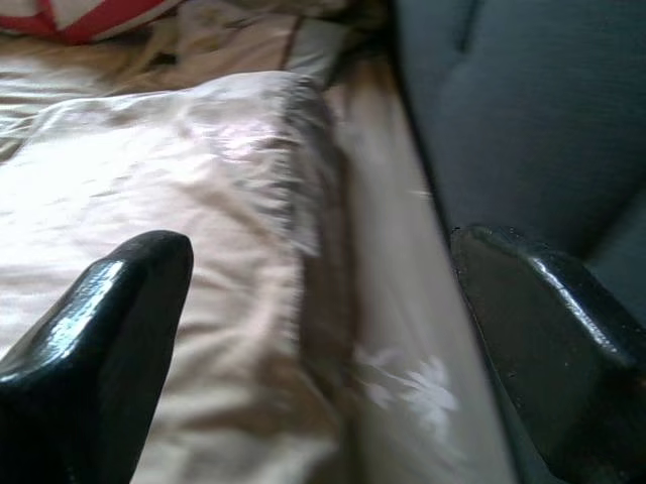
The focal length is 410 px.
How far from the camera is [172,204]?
1.173 feet

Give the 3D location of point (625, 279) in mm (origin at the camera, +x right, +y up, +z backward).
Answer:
(137, -19, -178)

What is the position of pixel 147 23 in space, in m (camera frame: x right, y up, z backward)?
(-0.315, 0.393, -0.738)

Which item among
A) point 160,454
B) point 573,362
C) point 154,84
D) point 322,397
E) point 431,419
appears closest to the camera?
point 573,362

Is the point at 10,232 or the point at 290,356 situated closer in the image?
the point at 290,356

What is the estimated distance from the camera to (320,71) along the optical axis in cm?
69.0

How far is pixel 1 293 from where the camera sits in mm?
313

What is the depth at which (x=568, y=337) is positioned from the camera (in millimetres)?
64

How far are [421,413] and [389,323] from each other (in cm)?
9.2

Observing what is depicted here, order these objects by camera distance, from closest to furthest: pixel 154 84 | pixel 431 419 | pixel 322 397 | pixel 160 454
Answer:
pixel 160 454
pixel 322 397
pixel 431 419
pixel 154 84

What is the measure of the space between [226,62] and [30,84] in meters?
0.392

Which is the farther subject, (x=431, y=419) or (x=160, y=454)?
(x=431, y=419)

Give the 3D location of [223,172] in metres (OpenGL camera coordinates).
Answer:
(-0.090, 0.060, -0.377)

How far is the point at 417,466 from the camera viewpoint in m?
0.328

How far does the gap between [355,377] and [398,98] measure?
19.78 inches

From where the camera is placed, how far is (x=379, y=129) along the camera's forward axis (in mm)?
632

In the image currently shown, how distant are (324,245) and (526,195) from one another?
6.90 inches

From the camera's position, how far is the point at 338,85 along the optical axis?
0.710 m

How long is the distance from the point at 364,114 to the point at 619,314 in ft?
2.088

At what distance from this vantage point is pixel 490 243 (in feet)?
0.284

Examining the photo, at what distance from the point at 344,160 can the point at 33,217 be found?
364 millimetres

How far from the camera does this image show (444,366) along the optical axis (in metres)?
0.383

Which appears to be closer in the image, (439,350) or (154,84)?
(439,350)
